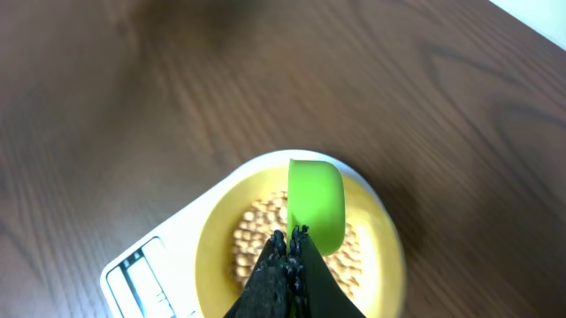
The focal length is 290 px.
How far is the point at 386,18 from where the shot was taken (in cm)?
32.3

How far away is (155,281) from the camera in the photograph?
224 mm

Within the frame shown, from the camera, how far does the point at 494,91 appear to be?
283 mm

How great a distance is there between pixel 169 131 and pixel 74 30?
200 mm

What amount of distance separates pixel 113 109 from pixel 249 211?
0.207 metres

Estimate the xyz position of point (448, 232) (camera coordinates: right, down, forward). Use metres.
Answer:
(0.142, 0.063, 0.240)

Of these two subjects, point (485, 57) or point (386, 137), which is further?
point (485, 57)

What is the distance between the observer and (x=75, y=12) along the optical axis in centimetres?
36.0

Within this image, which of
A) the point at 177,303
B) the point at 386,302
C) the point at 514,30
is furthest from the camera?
the point at 514,30

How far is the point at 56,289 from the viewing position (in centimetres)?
24.6

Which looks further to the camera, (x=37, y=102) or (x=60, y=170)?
(x=37, y=102)

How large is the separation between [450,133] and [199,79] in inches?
10.25

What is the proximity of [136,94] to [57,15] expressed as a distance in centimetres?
17.7

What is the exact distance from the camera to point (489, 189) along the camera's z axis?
25.0 centimetres

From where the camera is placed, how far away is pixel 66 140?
0.297 metres

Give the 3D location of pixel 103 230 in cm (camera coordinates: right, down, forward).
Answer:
(-16.1, 6.7, 26.1)

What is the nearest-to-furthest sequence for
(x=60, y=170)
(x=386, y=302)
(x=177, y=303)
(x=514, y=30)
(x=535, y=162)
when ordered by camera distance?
(x=386, y=302) → (x=177, y=303) → (x=535, y=162) → (x=60, y=170) → (x=514, y=30)

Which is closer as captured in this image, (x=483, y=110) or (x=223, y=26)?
(x=483, y=110)

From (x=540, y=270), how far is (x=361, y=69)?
9.14 inches

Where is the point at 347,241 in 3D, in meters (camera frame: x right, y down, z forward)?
(0.046, 0.058, 0.197)

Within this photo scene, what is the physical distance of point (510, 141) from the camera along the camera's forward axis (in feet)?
0.864

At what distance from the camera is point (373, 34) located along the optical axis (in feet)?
1.038
